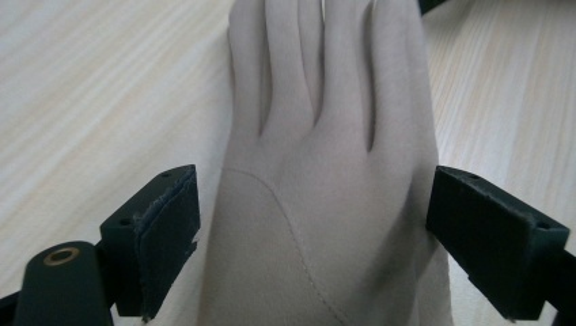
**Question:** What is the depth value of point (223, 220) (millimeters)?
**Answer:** The depth is 108mm.

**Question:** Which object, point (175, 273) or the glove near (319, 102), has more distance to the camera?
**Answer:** The glove near (319, 102) is deeper.

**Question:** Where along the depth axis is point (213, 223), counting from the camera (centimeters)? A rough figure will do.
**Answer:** Looks like 11cm.

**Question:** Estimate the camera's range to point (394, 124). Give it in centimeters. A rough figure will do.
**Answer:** It's roughly 12cm from the lens.

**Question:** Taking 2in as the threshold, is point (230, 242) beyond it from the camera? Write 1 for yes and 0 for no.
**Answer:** 1

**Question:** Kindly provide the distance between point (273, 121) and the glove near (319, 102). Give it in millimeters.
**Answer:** roughly 26mm

